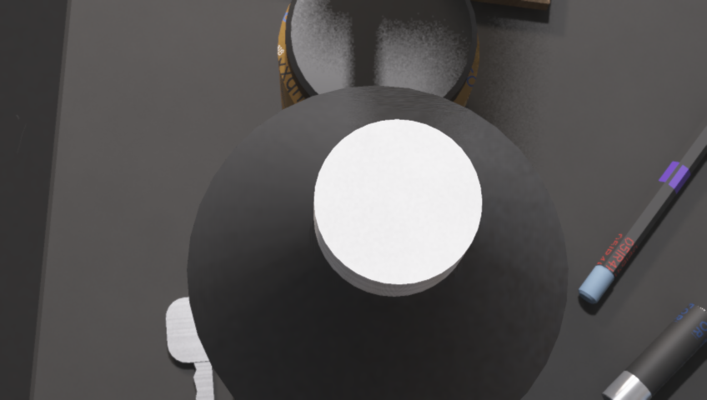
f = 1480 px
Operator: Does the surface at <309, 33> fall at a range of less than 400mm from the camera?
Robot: no
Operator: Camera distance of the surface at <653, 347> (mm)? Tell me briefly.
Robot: Somewhere near 562mm.
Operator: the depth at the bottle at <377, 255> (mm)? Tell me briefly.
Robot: Approximately 262mm.
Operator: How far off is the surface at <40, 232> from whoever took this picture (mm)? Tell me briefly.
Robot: I'd estimate 1190mm.
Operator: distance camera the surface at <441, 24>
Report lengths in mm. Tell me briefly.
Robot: 491mm, roughly.
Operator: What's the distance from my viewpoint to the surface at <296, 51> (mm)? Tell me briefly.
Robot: I'd estimate 488mm.
